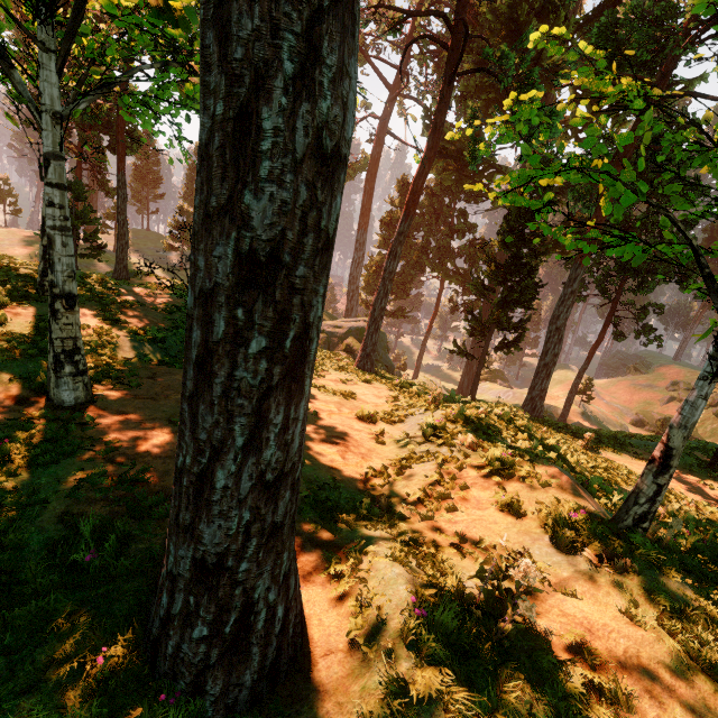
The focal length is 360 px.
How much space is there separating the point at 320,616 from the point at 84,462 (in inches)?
168

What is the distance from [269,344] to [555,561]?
15.6 ft

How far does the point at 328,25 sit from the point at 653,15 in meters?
26.6

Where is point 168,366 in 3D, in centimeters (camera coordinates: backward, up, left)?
(-1062, -22, 563)

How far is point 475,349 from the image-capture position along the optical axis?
37.8m

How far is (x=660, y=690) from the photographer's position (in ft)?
10.2

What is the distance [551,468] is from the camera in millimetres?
6875

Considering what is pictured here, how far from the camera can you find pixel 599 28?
762 inches

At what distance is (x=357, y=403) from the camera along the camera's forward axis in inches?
454

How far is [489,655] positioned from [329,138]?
4.07 metres

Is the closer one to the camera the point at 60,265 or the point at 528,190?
the point at 528,190

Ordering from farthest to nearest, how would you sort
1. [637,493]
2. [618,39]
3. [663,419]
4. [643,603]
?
[663,419] → [618,39] → [637,493] → [643,603]

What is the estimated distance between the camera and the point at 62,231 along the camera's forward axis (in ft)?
20.5

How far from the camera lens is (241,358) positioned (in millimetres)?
2227

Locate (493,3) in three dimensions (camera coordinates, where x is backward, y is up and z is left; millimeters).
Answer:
(-28328, 28018, -10579)

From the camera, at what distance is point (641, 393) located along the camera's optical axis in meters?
55.9

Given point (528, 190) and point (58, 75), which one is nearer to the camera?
point (528, 190)

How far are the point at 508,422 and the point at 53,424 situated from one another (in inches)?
471

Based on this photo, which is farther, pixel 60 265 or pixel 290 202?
pixel 60 265

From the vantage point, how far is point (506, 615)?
306 cm

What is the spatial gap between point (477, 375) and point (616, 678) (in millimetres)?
22884

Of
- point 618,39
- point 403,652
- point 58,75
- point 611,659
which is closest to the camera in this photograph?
point 403,652

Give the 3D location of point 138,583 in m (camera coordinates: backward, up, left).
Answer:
(-3.56, -2.23, 2.19)
